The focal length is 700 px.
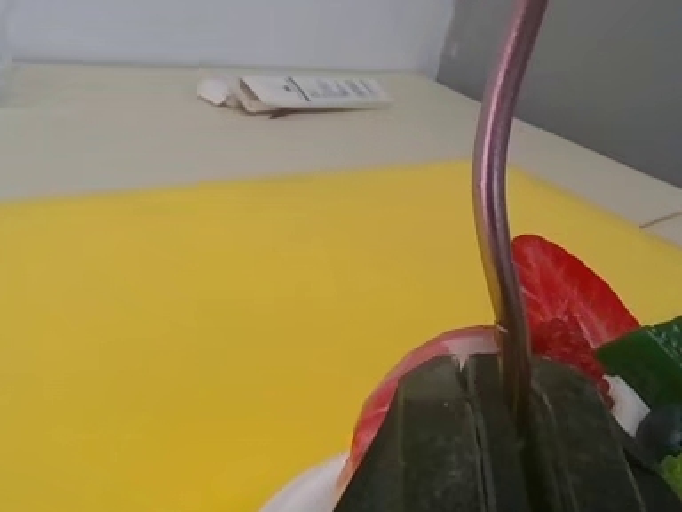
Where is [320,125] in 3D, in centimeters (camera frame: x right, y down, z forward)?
(-1.4, -10.3, 58.6)

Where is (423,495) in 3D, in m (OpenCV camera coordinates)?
(0.007, 0.021, 0.060)

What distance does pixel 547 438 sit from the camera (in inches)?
2.60

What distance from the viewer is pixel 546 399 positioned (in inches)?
2.84

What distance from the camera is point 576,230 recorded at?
0.43 metres

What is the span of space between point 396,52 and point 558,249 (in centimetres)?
75.2

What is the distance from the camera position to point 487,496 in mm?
60

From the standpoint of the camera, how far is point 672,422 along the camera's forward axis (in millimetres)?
97

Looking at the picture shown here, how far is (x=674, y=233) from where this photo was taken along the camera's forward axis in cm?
52.1

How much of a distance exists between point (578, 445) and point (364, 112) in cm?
60.8

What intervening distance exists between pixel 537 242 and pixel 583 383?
5.7 centimetres

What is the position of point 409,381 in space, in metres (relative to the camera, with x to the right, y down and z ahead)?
(0.008, 0.014, 0.075)

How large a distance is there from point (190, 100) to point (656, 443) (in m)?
0.52

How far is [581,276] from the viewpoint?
0.416 feet

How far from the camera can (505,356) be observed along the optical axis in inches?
3.23

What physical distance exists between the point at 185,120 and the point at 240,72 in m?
0.18

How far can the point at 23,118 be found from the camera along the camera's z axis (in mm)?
463
